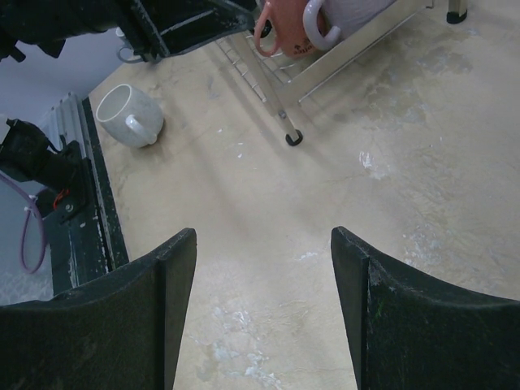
**Question:** Hey, how wide's the mug at (128,114)? (in centimeters)
**Answer:** About 11.2 centimetres

**Question:** camera to the cup at (284,14) distance pls
(in centimeters)
**Answer:** About 38.8 centimetres

